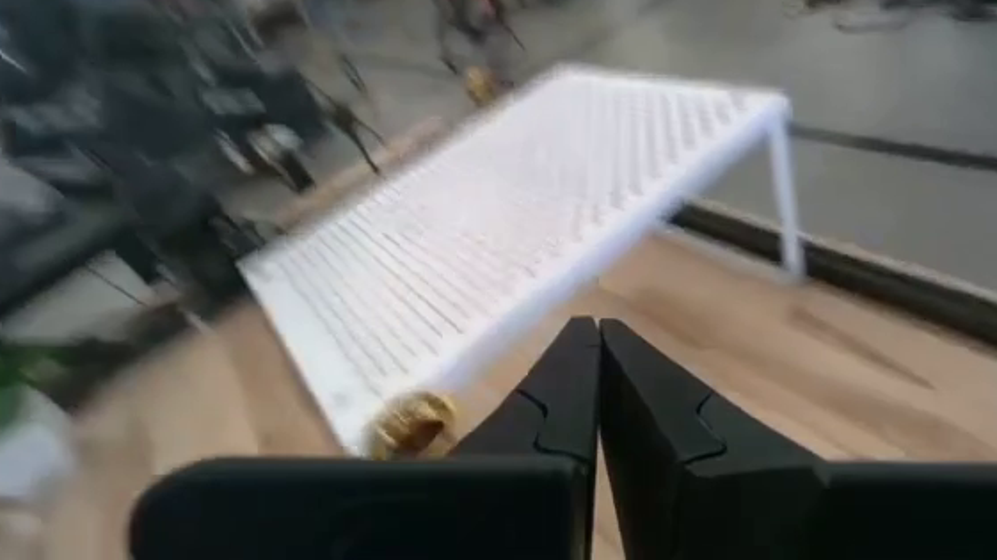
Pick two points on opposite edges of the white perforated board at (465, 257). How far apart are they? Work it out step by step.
Actual size ≈ 33.5 cm
Opposite edges: (279, 335), (788, 124)
Size in pixels = √((788 − 279)² + (335 − 124)²) = 551 px
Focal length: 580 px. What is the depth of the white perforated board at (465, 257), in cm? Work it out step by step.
Distance = focal length × actual size ÷ size in pixels = 580 × 33.5 ÷ 551 = 35.3 cm
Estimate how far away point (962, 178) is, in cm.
166.9
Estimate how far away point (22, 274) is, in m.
0.894
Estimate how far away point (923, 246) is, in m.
1.518
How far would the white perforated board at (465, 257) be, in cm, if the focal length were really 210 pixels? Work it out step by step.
Distance = focal length × actual size ÷ size in pixels = 210 × 33.5 ÷ 551 = 12.8 cm
